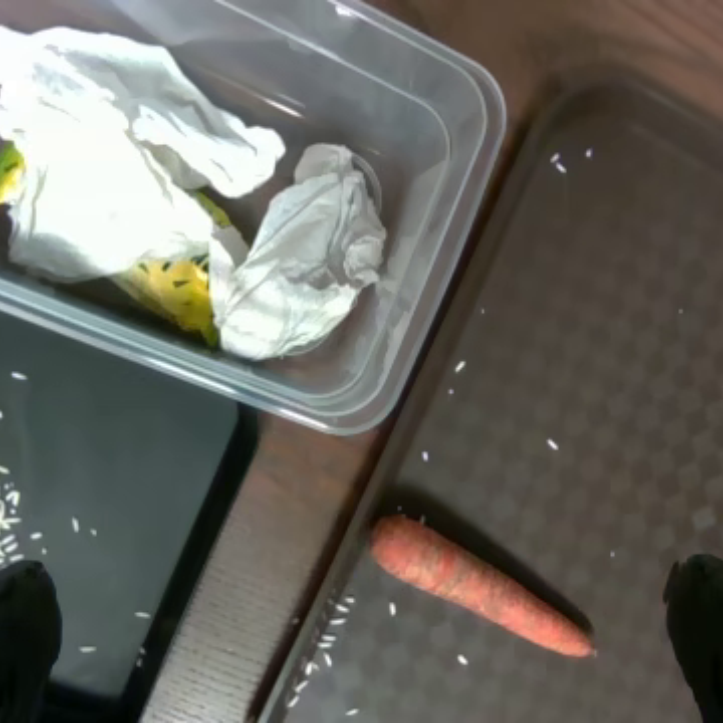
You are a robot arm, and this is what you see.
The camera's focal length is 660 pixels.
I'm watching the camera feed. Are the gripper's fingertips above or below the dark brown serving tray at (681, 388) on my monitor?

Below

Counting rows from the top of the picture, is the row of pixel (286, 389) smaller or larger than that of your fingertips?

Smaller

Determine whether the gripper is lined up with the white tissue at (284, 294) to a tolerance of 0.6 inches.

No

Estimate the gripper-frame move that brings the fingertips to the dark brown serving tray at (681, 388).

Right 0.167 meters; down 0.088 meters; forward 0.225 meters

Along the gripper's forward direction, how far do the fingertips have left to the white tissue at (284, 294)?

Around 0.174 meters

